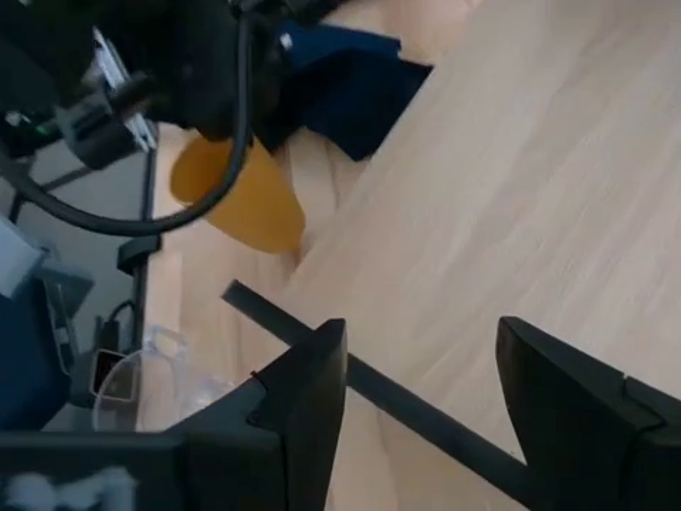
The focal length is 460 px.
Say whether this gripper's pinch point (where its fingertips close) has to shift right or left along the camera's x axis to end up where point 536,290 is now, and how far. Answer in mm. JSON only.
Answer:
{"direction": "right", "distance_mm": 67}

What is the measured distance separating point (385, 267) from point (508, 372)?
140 millimetres

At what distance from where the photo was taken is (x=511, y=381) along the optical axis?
93 mm

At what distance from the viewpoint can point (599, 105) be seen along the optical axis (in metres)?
0.22

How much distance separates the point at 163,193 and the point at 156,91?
1.031 ft

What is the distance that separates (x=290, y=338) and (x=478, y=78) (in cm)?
18.3

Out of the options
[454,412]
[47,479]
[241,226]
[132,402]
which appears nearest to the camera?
[47,479]

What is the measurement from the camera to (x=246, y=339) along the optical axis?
0.43 meters

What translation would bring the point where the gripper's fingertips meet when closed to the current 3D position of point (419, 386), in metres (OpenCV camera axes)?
(0.016, 0.038, 0.091)

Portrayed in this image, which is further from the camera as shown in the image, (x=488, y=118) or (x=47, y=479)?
(x=488, y=118)

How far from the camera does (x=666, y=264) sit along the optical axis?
0.584 feet

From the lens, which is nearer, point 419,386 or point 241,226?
point 419,386

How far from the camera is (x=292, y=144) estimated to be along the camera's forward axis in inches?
20.40

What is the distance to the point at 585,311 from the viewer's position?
18.3 cm

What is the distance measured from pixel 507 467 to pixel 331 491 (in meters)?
0.23

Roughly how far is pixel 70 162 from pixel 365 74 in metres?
2.30

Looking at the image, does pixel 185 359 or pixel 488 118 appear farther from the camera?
pixel 185 359

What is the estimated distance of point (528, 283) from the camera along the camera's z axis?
19.8 centimetres

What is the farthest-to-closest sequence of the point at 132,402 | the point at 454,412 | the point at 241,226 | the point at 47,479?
the point at 132,402 → the point at 241,226 → the point at 454,412 → the point at 47,479

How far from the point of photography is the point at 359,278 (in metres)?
0.23

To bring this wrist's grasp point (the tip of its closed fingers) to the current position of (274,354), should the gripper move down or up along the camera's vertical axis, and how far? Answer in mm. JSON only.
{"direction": "down", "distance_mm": 67}

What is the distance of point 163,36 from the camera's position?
244 mm

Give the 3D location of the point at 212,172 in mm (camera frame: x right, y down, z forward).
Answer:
(-102, -67, 378)

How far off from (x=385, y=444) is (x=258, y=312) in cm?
18.3

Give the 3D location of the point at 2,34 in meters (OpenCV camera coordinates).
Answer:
(-0.116, -0.076, 0.168)

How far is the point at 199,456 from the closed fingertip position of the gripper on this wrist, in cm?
7.6

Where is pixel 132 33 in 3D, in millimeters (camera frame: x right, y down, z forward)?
(-106, -114, 245)
